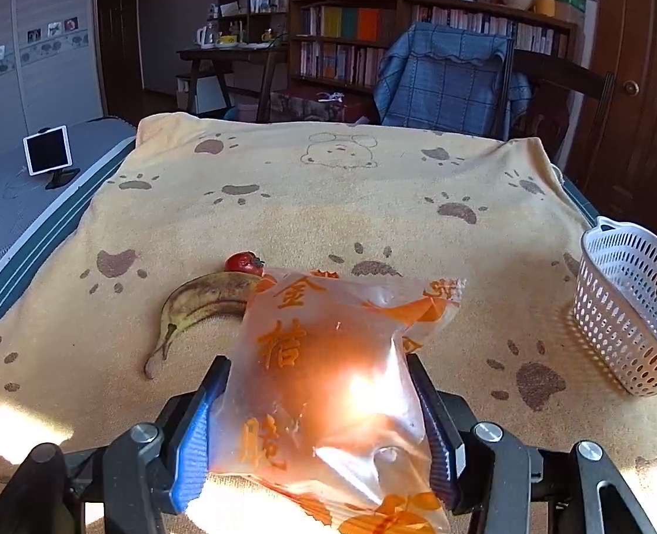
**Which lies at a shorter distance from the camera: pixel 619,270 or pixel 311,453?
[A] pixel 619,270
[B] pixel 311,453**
B

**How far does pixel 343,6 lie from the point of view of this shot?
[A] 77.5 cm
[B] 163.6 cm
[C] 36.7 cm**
B

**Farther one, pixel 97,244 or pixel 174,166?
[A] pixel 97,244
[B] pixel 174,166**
B

